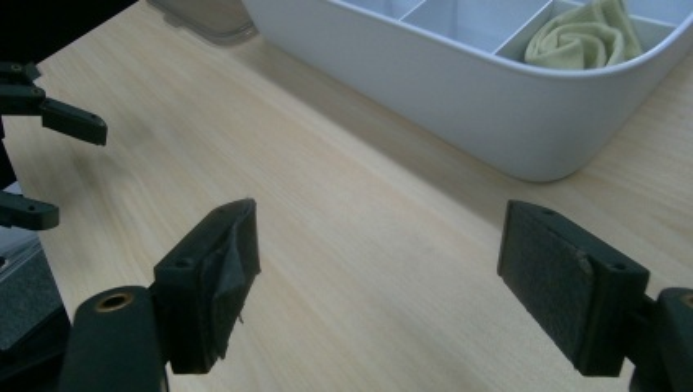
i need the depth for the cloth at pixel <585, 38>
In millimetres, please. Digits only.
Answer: 165
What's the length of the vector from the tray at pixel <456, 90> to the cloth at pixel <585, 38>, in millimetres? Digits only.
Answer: 64
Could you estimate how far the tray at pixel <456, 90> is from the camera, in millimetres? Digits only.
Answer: 169
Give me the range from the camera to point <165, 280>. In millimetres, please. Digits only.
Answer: 65
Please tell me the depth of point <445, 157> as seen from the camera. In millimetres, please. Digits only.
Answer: 216
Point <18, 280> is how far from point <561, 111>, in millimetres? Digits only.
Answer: 1477
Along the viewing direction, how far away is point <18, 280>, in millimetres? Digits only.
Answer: 1089
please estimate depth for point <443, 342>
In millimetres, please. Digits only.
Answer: 162
